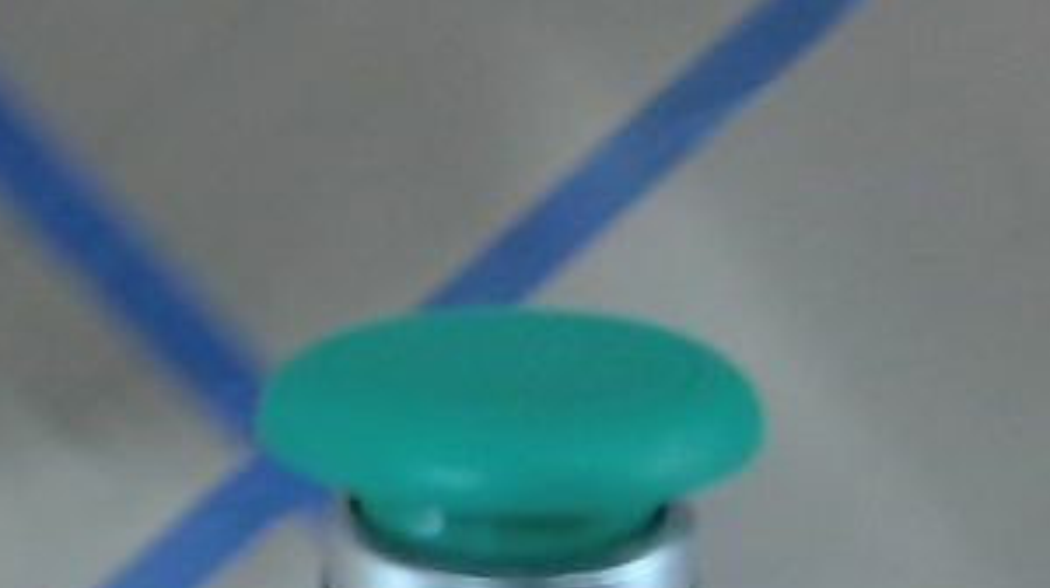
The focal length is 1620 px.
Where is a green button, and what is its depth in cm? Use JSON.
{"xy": [502, 439], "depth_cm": 12.9}
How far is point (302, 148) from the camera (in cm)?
21.3
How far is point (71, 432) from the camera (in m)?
0.216
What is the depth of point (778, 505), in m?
0.241
